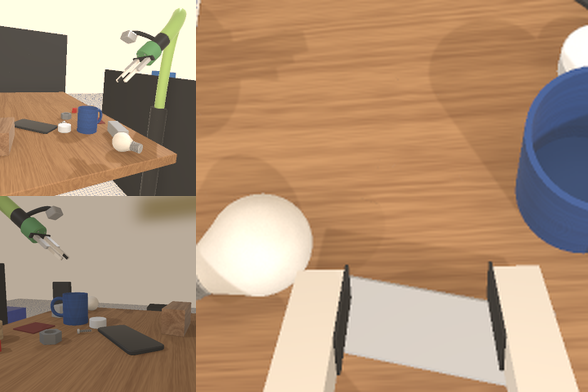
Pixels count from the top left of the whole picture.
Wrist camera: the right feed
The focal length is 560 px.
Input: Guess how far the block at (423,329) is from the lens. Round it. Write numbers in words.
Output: twenty-seven centimetres
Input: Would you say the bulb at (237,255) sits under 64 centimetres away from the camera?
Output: yes
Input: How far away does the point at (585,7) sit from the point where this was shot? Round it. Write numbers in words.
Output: thirty-four centimetres
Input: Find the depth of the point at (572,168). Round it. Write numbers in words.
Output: thirty-one centimetres
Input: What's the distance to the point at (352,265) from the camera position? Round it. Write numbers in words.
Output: thirty-two centimetres
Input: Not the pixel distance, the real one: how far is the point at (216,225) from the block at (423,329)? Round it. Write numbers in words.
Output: eleven centimetres
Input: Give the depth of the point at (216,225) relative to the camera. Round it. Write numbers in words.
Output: twenty-nine centimetres
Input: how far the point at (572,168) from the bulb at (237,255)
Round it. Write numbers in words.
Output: nineteen centimetres
